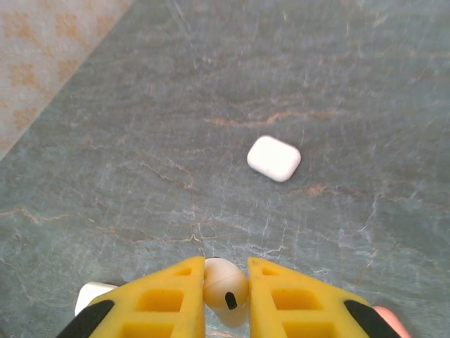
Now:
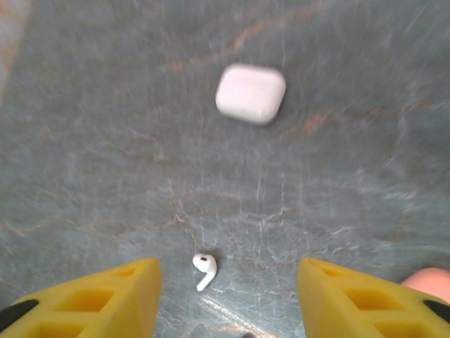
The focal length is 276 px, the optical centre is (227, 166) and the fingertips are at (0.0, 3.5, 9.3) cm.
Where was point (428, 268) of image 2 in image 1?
[377, 306]
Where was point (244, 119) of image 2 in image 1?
[265, 175]
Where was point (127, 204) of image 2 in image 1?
[151, 217]
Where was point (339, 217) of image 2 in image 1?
[322, 261]
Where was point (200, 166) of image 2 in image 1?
[222, 201]
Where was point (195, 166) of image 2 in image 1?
[218, 200]
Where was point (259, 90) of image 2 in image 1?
[281, 157]
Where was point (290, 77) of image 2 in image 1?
[303, 154]
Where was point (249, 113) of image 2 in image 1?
[270, 171]
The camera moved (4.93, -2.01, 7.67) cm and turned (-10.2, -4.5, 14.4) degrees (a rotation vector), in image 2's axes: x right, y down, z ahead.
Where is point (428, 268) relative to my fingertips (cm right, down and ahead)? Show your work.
Same point in image 1: (377, 306)
Lens distortion: small
Without the rotation = (377, 306) rotated by (10.2, 4.5, -14.4) degrees = (420, 212)
Shift in y = 212 − 268 = -56 px
Pixels from centre = 212 − 166 = 46 px
Depth = (focal length × move down − pixels from centre × move ahead) / shift = (276 × (-2.01) − 46 × 7.67) / (-56) = (-554.76 − 352.82) / (-56) = -907.58 / (-56) = 16.2 cm
Right of the camera ≈ 11.9 cm
Down from the camera ≈ 6.1 cm
Offset = (right, down, depth) − fingertips = (11.9, 6.1, 16.2) − (0.0, 3.5, 9.3) = (11.9, 2.6, 6.9) cm
Between the fingers? no
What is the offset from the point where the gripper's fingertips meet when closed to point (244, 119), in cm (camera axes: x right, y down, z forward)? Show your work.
Same point in image 1: (265, 175)
Lens distortion: small
Without the rotation = (265, 175) rotated by (10.2, 4.5, -14.4) degrees = (283, 113)
Shift in x = 283 − 244 = 39 px
Pixels from centre = 283 − 227 = 56 px
Depth = (focal length × move right − pixels from centre × move ahead) / shift = (276 × 4.93 − 56 × 7.67) / 39 = (1360.68 − 429.52) / 39 = 931.16 / 39 = 23.9 cm
Right of the camera = (x − centre x) × depth / focal length = (244 − 227) × 23.9 / 276 = 1.5 cm
Down from the camera = (y − centre y) × depth / focal length = (119 − 166) × 23.9 / 276 = -4.1 cm
Offset = (right, down, depth) − fingertips = (1.5, -4.1, 23.9) − (0.0, 3.5, 9.3) = (1.5, -7.6, 14.6) cm
Between the fingers? no
